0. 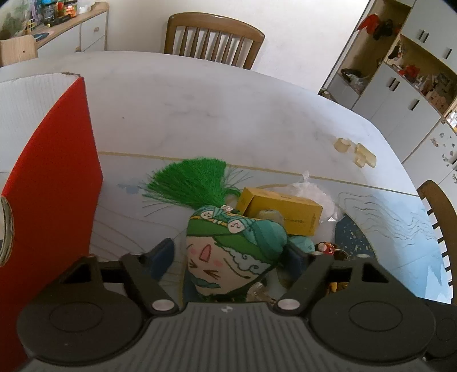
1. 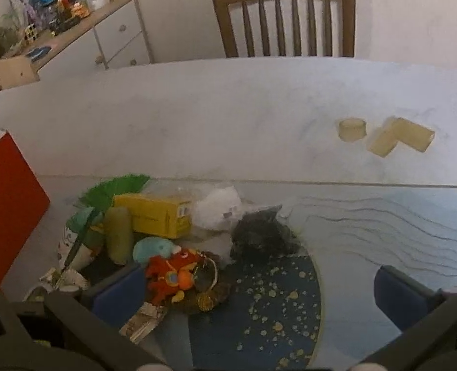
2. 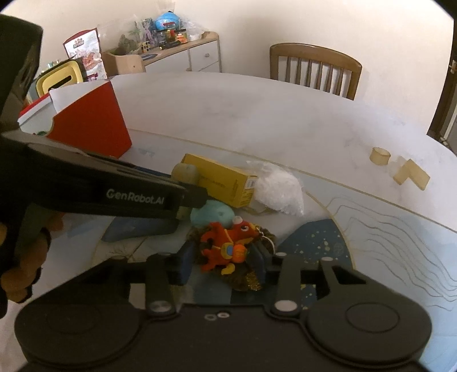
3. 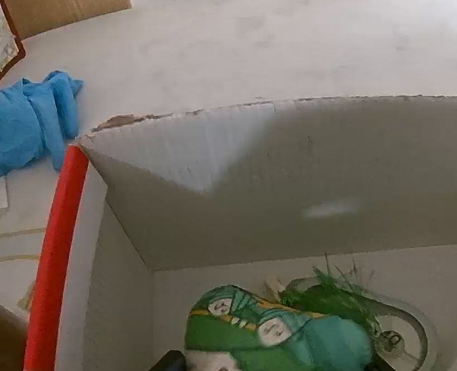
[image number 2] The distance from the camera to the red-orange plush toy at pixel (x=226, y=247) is 14.0cm.
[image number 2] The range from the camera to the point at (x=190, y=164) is 19.9cm.
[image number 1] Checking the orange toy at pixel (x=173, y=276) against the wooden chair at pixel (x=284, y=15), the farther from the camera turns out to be the wooden chair.
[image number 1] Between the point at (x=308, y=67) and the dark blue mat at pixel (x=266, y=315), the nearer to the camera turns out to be the dark blue mat at pixel (x=266, y=315).
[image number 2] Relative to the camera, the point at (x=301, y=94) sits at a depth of 38.0cm.
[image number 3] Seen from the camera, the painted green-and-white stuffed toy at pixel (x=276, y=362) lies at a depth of 11.5cm.
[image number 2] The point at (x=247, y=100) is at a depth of 36.5cm.
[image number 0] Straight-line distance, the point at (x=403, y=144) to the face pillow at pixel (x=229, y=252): 224.2cm.
